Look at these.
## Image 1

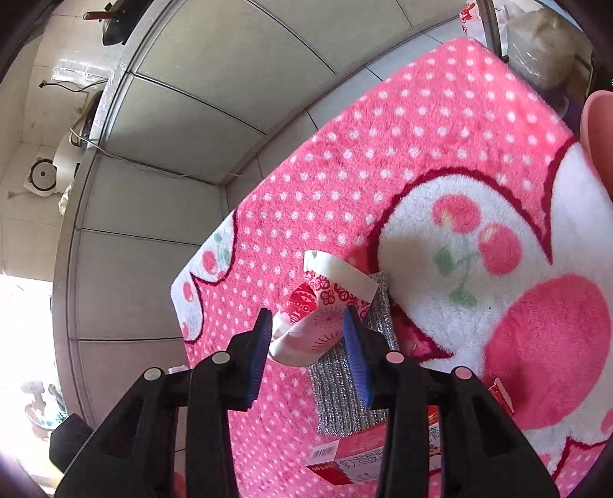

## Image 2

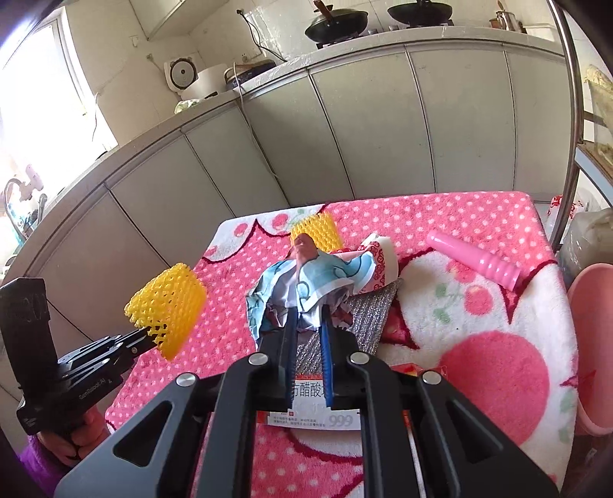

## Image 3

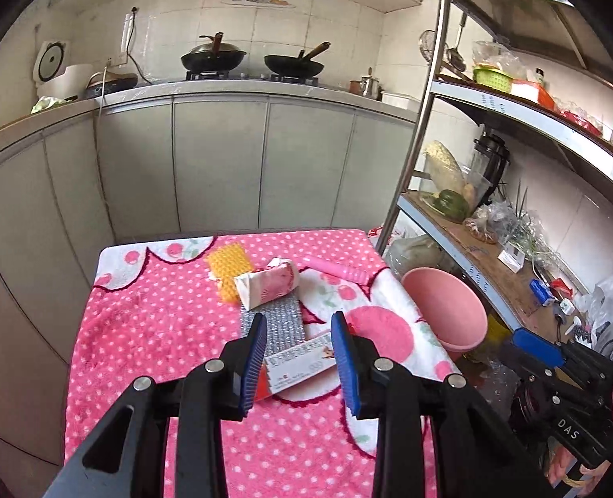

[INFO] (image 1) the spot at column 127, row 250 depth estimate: 62 cm
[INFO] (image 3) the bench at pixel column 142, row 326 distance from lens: 26 cm
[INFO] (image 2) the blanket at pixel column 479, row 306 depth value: 17 cm
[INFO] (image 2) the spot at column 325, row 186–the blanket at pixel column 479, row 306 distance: 105 cm
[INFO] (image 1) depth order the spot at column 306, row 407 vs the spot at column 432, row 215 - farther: the spot at column 306, row 407
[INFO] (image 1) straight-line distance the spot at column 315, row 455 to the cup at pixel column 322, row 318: 13 cm
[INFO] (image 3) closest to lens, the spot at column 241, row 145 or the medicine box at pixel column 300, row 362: the medicine box at pixel column 300, row 362
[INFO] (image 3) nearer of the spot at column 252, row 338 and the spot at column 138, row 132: the spot at column 252, row 338
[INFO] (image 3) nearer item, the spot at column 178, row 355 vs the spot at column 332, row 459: the spot at column 332, row 459
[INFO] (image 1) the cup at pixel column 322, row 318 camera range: 13 cm
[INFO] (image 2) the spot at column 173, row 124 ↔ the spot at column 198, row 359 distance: 79 cm
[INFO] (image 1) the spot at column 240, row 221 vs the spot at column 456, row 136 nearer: the spot at column 456, row 136
